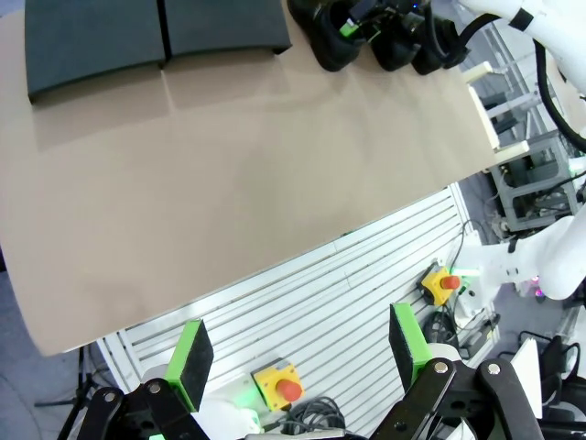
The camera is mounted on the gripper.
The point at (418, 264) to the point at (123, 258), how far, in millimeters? 719
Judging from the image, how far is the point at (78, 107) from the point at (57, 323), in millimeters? 315
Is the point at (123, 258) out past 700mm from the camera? no
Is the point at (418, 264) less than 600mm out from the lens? no
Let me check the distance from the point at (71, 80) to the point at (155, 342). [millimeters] 452
